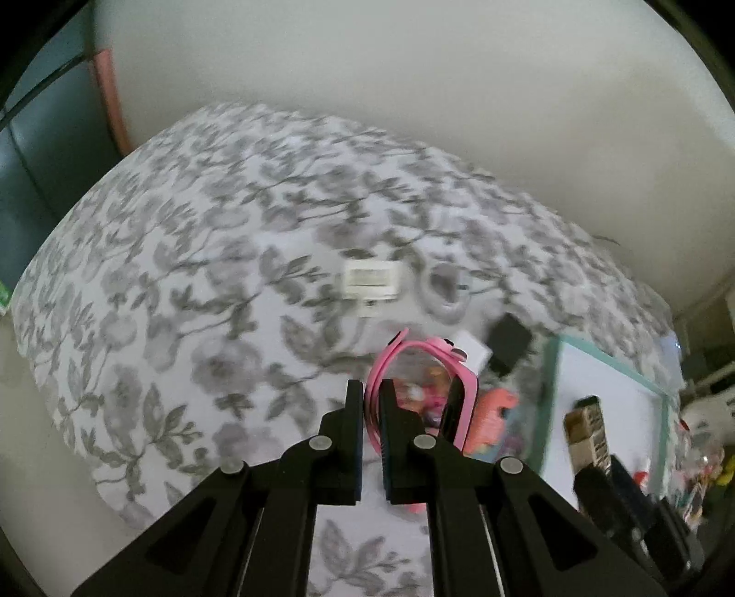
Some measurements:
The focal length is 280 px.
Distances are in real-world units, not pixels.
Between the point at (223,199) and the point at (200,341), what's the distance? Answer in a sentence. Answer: The segment joining the point at (223,199) and the point at (200,341) has a length of 8.2 inches.
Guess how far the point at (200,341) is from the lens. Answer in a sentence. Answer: Measured from the camera, the point at (200,341) is 9.4 inches away.
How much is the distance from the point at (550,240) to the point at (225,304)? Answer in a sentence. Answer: Measured in 3D, the distance from the point at (550,240) to the point at (225,304) is 18.1 inches.
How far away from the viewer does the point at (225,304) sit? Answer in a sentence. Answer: From the viewpoint of this photo, the point at (225,304) is 10.2 inches away.
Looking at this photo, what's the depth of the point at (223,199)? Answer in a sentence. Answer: The camera is separated from the point at (223,199) by 12.9 inches.
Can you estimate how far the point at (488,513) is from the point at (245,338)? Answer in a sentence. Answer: Measured in 3D, the distance from the point at (245,338) to the point at (488,513) is 9.4 inches.
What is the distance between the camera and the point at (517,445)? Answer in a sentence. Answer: The picture puts the point at (517,445) at a depth of 8.9 inches.
